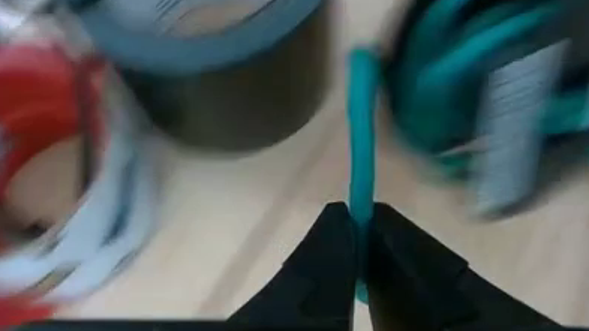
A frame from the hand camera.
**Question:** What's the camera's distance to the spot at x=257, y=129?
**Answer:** 20.2 centimetres

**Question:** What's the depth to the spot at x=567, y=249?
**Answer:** 19.7 centimetres

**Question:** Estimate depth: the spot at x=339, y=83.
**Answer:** 23.1 centimetres

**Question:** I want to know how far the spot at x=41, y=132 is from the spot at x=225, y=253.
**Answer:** 9.6 centimetres

